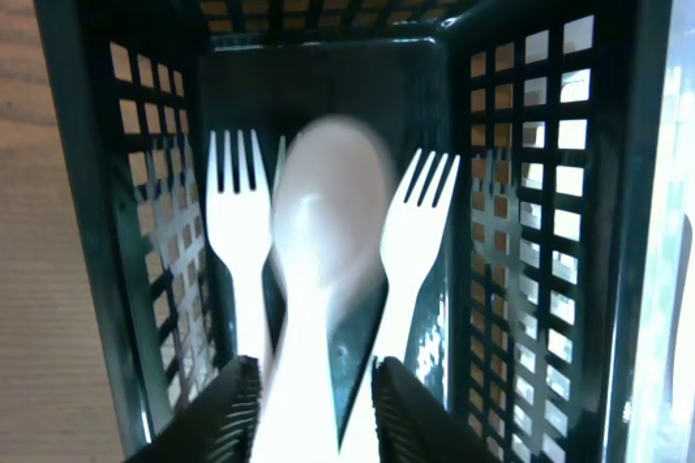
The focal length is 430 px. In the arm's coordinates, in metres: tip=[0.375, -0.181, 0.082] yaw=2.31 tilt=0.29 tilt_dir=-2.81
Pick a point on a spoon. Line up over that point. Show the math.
Spoon: at (331, 196)
Going straight down, the gripper lands at: (286, 274)
Error right in the image ≈ 0.018 m
Error up in the image ≈ 0.032 m
Image right, in the arm's axes = (cos(yaw), sin(yaw)) = (cos(2.31), sin(2.31)) = (-0.674, 0.739)
Image up, in the arm's axes = (-sin(yaw), cos(yaw)) = (-0.739, -0.674)
Move = error right × image right + error up × image up = 0.018 × (-0.674, 0.739) + 0.032 × (-0.739, -0.674) = (-0.036, -0.008) m
Goal = tip + move = (0.375, -0.181) + (-0.036, -0.008) = (0.339, -0.189) m
Distance to move = √((-0.036)² + (-0.008)²) = 0.037 m
Lined up already (within 0.02 m)? 0.037 ≥ 0.02, so no
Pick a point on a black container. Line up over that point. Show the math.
Black container: at (454, 67)
Going straight down, the gripper lands at: (286, 274)
Error right in the image ≈ 0.066 m
Error up in the image ≈ 0.083 m
Image right, in the arm's axes = (cos(yaw), sin(yaw)) = (cos(2.31), sin(2.31)) = (-0.674, 0.739)
Image up, in the arm's axes = (-sin(yaw), cos(yaw)) = (-0.739, -0.674)
Move = error right × image right + error up × image up = 0.066 × (-0.674, 0.739) + 0.083 × (-0.739, -0.674) = (-0.106, -0.007) m
Goal = tip + move = (0.375, -0.181) + (-0.106, -0.007) = (0.269, -0.188) m
Distance to move = √((-0.106)² + (-0.007)²) = 0.106 m
Lined up already (within 0.02 m)? 0.106 ≥ 0.02, so no
